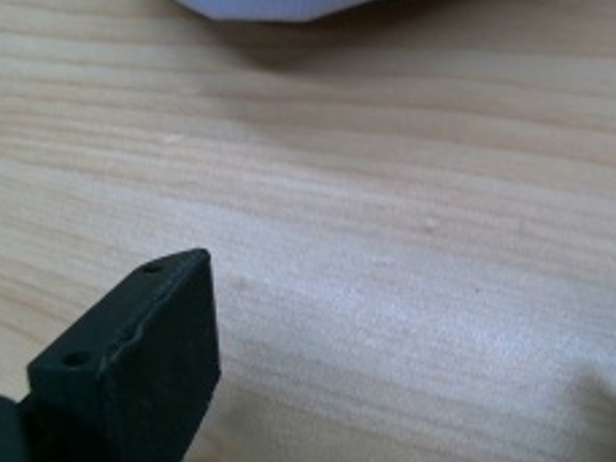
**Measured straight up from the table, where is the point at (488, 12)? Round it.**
~0.00 metres.

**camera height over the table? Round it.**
~0.11 metres.

